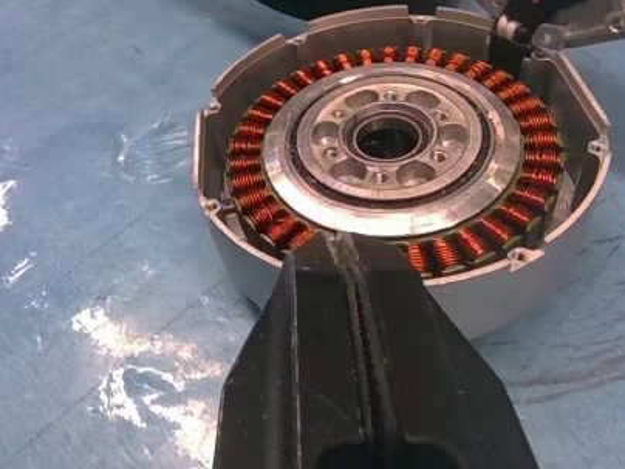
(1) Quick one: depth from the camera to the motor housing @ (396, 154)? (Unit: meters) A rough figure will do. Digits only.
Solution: 0.15
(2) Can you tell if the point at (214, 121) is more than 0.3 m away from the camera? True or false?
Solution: False.
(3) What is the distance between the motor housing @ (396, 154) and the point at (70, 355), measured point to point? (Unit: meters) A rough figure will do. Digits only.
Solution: 0.10
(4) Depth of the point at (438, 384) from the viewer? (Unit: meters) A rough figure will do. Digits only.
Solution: 0.07
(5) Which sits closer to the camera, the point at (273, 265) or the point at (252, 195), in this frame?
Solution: point at (273, 265)
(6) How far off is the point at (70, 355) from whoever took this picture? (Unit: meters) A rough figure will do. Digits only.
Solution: 0.15
